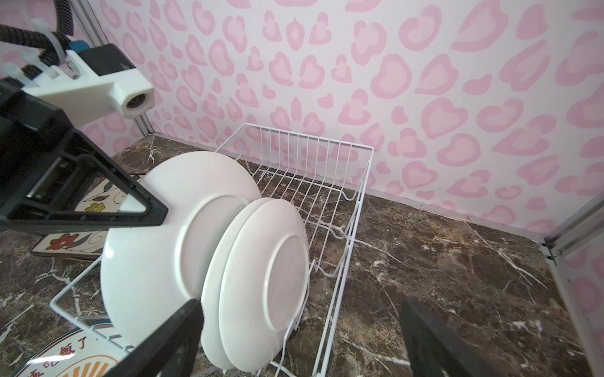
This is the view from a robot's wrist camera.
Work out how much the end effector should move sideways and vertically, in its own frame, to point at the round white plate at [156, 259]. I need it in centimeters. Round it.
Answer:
Aligning the claw with the round white plate at [156, 259] in the tool frame takes 12 cm to the left and 4 cm down.
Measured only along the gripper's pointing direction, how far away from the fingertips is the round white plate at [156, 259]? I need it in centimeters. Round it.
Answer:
Roughly 7 cm ahead of the tips.
